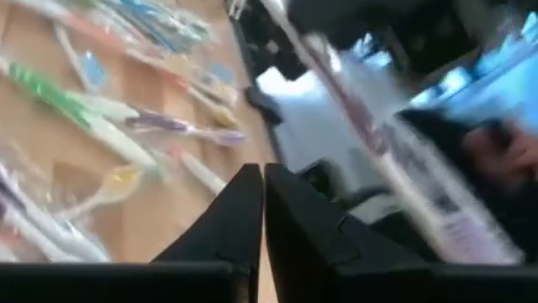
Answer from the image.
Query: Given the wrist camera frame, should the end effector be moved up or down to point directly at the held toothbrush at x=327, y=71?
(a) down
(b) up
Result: b
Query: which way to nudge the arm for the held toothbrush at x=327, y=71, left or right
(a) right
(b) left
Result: a
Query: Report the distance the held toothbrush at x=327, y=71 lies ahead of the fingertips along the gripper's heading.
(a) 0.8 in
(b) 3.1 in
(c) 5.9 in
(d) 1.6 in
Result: b
